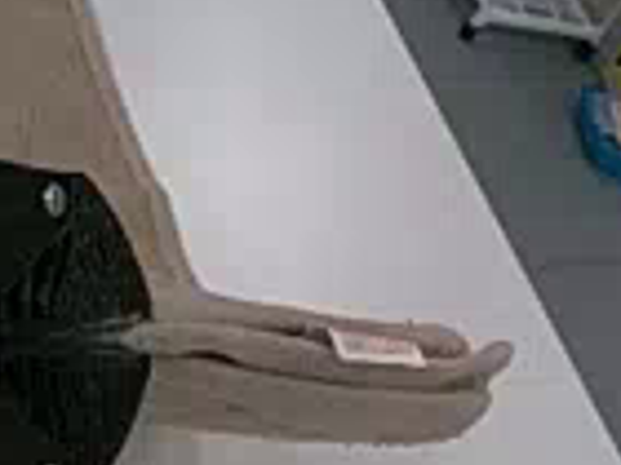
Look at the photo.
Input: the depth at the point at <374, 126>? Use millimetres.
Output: 528 millimetres.
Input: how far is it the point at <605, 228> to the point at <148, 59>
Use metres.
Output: 1.735 metres.
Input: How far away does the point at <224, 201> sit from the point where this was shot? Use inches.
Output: 17.6 inches.
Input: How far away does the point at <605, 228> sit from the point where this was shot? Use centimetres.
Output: 206.0 centimetres.
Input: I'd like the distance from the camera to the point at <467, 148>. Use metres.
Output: 2.013 metres.
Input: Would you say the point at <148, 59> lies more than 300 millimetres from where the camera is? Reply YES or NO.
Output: YES.
